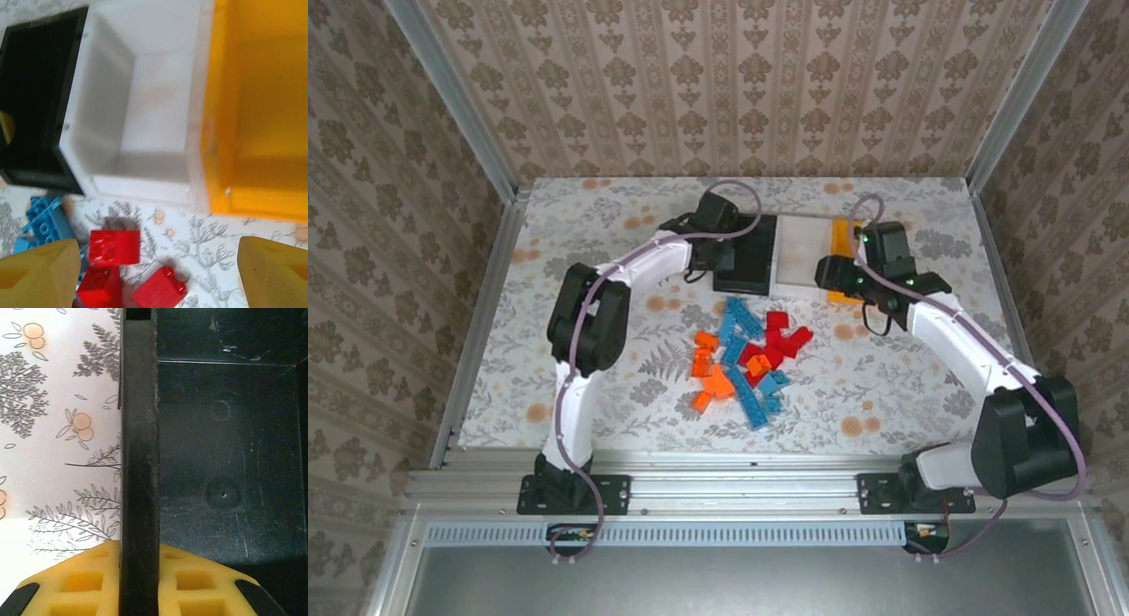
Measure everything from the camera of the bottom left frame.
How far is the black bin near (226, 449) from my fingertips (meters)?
0.081 meters

